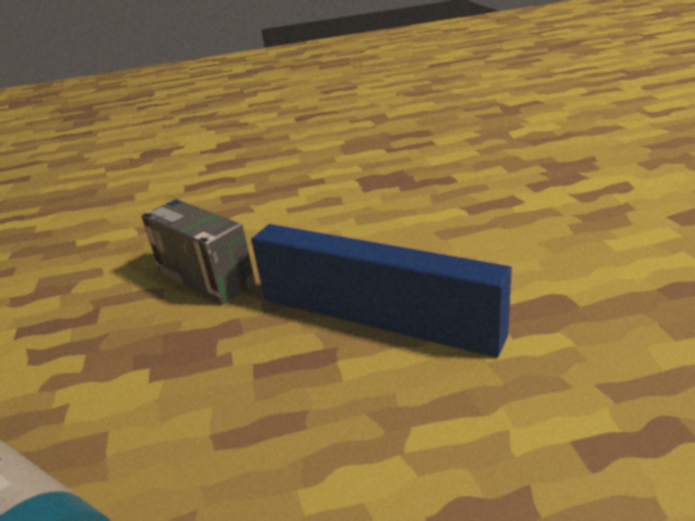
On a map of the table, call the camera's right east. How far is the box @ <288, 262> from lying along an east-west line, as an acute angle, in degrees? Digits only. 28
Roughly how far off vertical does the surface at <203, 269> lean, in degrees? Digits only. 0
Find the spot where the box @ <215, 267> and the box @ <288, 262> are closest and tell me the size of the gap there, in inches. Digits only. 0.6
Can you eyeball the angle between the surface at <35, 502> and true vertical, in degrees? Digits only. 64
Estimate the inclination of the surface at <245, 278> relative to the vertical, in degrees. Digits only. 0
